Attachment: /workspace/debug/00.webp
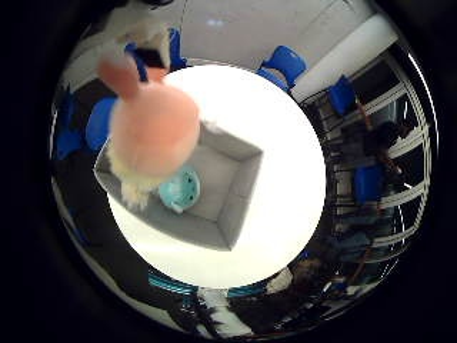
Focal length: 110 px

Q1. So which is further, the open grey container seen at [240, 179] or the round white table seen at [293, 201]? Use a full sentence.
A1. For the open grey container seen at [240, 179] versus the round white table seen at [293, 201], the deeper object is the round white table.

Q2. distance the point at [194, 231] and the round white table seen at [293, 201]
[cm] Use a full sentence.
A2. Measured in 3D, the distance from the point at [194, 231] to the round white table seen at [293, 201] is 41.0 cm.

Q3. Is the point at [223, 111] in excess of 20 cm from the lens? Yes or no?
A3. Yes

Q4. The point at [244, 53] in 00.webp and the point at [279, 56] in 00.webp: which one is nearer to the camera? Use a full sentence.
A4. Comparing the point at [244, 53] in 00.webp and the point at [279, 56] in 00.webp, the smaller distance from the camera belongs to the point at [279, 56] in 00.webp.

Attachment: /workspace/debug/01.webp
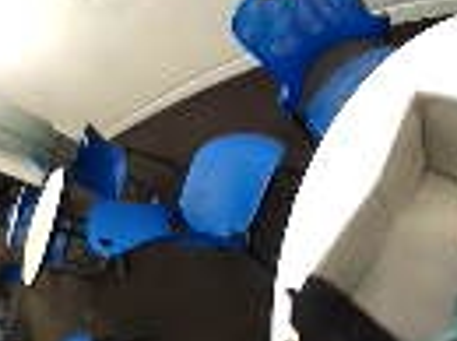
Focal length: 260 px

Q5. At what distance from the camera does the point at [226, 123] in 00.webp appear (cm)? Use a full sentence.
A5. The point at [226, 123] in 00.webp appears at a camera distance of 40.3 cm.

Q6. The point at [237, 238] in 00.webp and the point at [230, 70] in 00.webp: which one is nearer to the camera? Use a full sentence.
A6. Measured from the camera, the closer of the point at [237, 238] in 00.webp and the point at [230, 70] in 00.webp is the point at [237, 238] in 00.webp.

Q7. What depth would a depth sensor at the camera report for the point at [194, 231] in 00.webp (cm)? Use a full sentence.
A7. The range from the camera to the point at [194, 231] in 00.webp is 17.6 cm.

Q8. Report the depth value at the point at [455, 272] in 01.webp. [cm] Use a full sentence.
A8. The camera depth at the point at [455, 272] in 01.webp is 23.1 cm.

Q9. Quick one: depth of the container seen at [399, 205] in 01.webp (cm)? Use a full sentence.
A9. Measured from the camera, the container seen at [399, 205] in 01.webp is 28.3 cm away.

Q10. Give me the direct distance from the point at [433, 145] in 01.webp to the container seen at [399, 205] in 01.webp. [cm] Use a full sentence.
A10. From the point at [433, 145] in 01.webp to the container seen at [399, 205] in 01.webp it is 8.4 cm.

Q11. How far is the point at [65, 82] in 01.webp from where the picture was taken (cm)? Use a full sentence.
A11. The distance between the lens and the point at [65, 82] in 01.webp is 273.9 cm.

